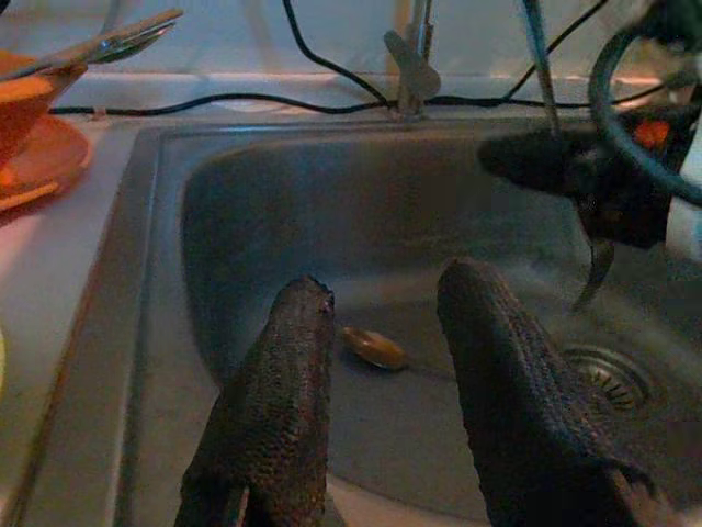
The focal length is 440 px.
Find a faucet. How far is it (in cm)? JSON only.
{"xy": [420, 81], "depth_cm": 40.6}
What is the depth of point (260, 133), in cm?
37.7
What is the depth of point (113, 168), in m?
0.293
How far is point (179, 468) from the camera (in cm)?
11.0
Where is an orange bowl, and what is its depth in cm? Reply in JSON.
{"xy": [27, 98], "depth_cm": 19.7}
